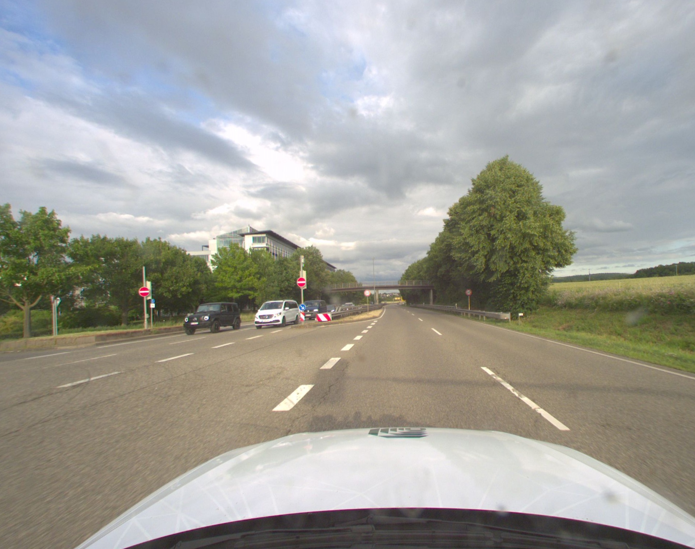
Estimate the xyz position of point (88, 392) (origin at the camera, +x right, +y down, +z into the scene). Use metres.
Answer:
(-4.68, 2.16, 7.00)

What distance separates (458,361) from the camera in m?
8.24

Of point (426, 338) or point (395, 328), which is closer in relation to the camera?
point (426, 338)

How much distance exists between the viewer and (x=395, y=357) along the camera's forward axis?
9165mm

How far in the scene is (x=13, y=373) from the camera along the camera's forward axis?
34.8 ft

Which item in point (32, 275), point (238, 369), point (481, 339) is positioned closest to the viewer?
point (238, 369)

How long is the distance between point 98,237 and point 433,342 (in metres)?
41.3

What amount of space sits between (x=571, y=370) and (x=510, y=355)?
92.0 inches

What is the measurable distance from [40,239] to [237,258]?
97.6ft

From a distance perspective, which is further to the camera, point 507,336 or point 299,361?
point 507,336

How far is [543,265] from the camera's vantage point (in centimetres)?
2347

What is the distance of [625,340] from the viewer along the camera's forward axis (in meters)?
12.0

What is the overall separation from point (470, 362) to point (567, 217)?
25.4 metres

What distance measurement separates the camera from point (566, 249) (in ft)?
79.5

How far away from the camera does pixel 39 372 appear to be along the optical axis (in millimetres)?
10393

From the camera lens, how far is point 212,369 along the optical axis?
28.0 feet

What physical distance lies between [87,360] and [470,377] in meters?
12.4

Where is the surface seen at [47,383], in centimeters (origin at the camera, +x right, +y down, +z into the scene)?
(-629, 232, 826)

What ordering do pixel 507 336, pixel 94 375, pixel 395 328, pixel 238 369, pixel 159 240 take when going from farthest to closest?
pixel 159 240, pixel 395 328, pixel 507 336, pixel 94 375, pixel 238 369

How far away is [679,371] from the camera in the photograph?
6.19m

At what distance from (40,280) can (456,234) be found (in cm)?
3432

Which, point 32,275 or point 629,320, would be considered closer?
point 629,320

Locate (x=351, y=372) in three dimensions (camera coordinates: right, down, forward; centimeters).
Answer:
(12, 209, 753)
